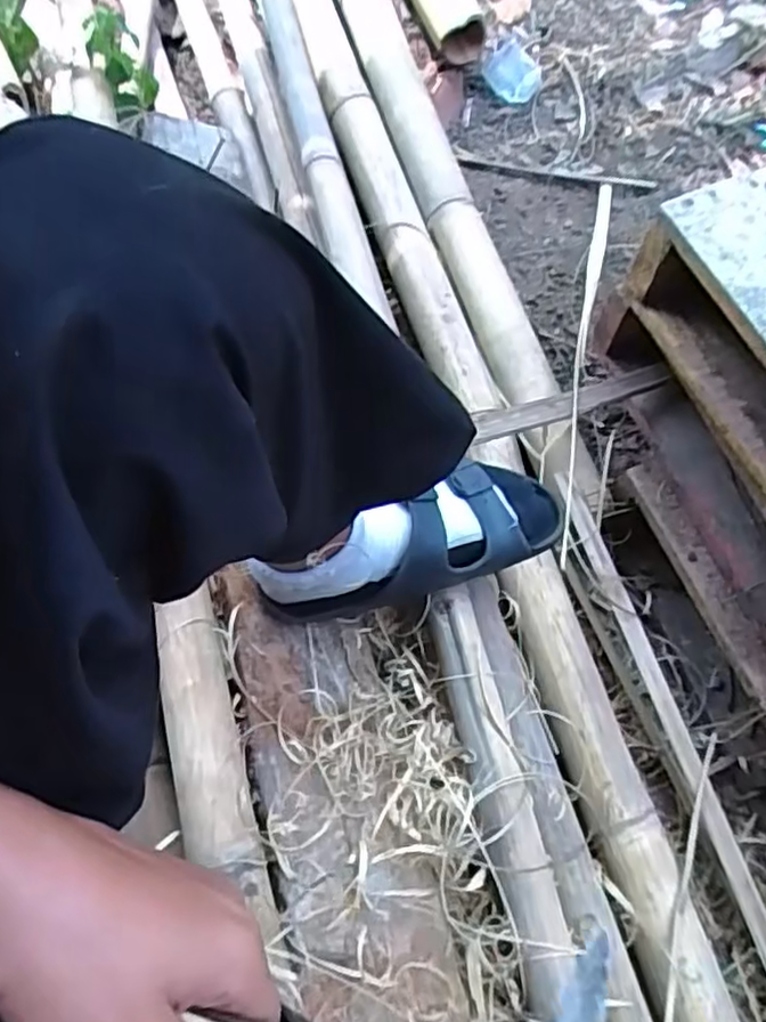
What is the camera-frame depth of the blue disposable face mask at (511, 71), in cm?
115.4
